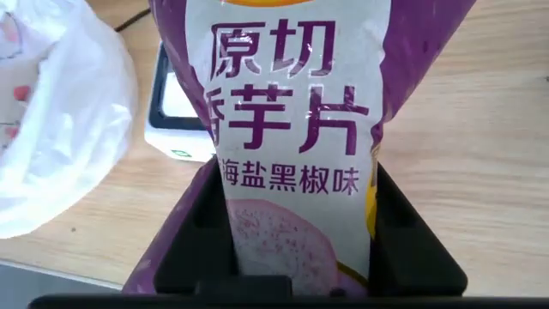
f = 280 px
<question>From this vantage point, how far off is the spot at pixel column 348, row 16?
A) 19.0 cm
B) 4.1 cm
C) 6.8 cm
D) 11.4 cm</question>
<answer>C</answer>
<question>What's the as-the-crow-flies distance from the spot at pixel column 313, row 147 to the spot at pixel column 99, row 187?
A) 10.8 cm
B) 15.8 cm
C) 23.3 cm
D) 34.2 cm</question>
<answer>D</answer>
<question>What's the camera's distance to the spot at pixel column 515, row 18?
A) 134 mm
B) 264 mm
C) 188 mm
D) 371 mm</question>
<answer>B</answer>
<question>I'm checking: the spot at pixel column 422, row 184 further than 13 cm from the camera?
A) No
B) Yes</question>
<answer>B</answer>
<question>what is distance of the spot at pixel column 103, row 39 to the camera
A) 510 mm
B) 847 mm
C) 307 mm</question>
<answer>C</answer>
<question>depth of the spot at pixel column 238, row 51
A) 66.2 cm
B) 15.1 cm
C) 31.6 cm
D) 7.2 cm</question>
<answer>D</answer>
